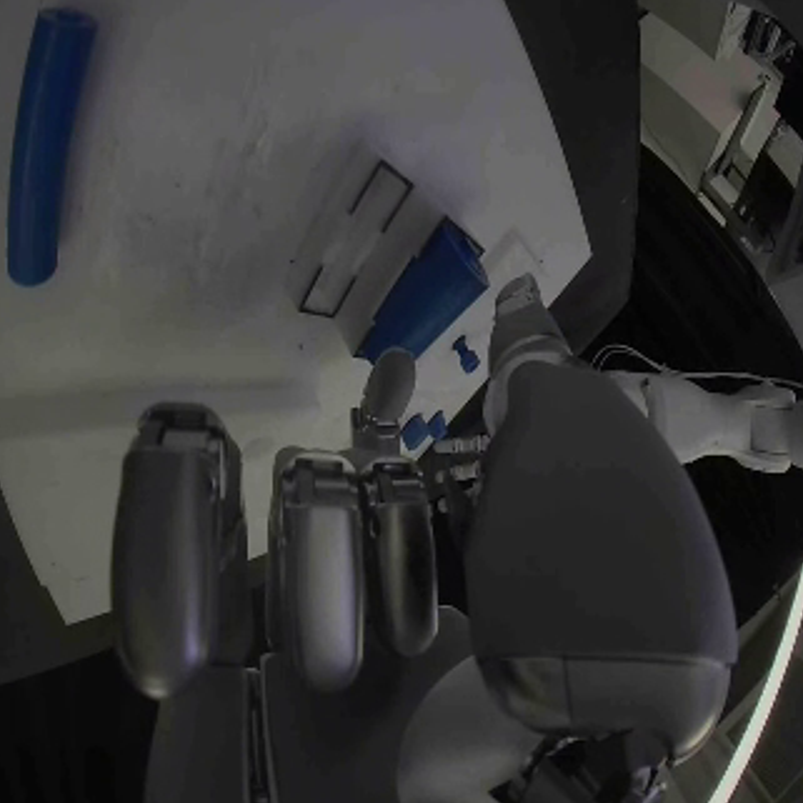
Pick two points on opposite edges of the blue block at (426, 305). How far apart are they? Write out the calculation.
Physical size ≈ 2.7 cm
Edges: (396, 282), (449, 323)
Size in pixels = √((449 − 396)² + (323 − 282)²) = 67 px
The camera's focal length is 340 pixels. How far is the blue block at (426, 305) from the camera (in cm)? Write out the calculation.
Distance = focal length × physical size ÷ size in pixels = 340 × 2.7 ÷ 67 = 13.7 cm
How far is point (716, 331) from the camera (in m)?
0.941
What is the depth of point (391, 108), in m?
0.099
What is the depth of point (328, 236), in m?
0.112
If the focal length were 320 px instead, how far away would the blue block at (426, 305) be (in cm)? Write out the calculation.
Distance = focal length × physical size ÷ size in pixels = 320 × 2.7 ÷ 67 = 12.9 cm
